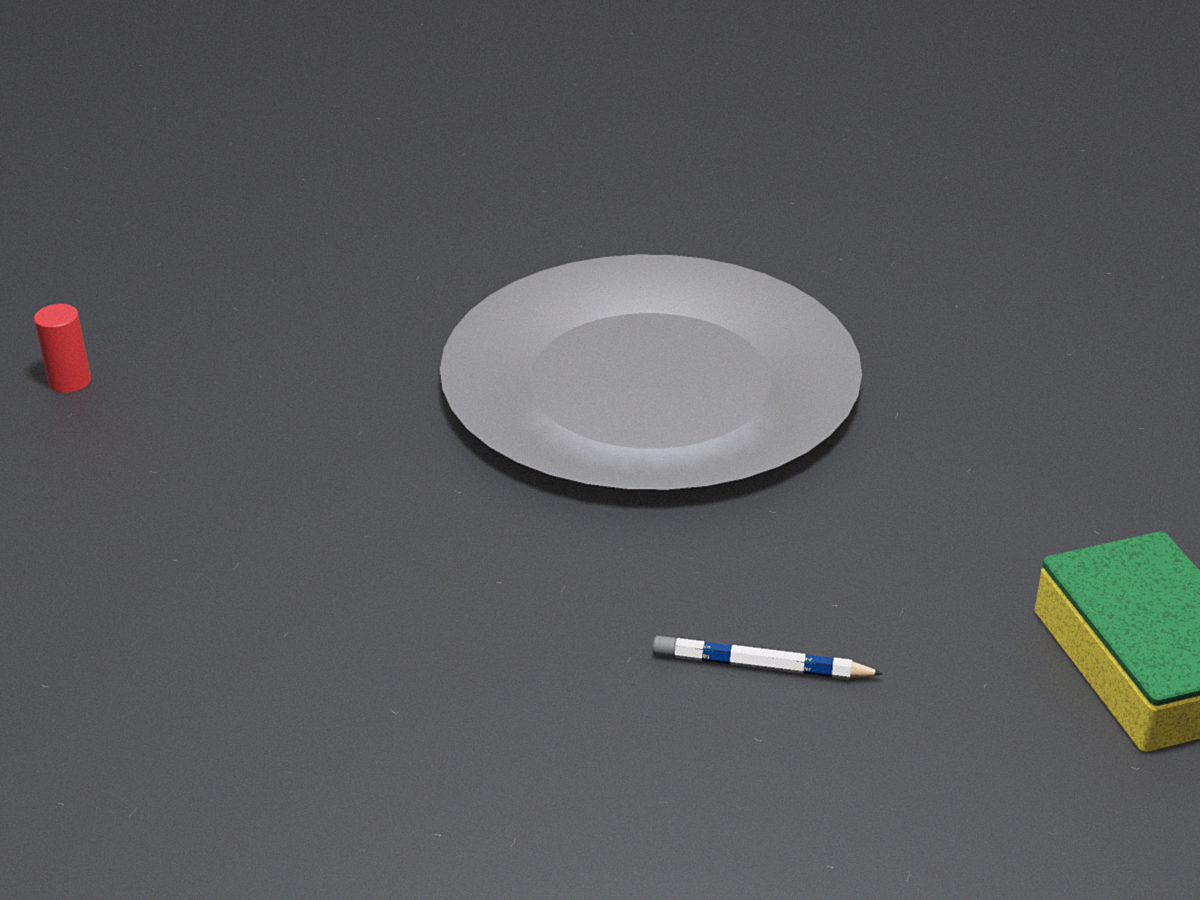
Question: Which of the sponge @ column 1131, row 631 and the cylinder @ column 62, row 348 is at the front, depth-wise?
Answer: The sponge.

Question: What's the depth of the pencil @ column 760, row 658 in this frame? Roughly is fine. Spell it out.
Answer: Ninety-six centimetres.

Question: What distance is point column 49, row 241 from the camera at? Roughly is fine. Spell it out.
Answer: One hundred thirty-three centimetres.

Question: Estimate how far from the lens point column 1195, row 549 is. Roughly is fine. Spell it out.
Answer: One hundred four centimetres.

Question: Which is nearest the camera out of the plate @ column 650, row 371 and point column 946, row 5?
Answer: The plate @ column 650, row 371.

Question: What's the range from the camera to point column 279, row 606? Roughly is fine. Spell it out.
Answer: One hundred one centimetres.

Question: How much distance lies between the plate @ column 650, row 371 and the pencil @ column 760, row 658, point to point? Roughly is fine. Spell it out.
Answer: Twenty-eight centimetres.

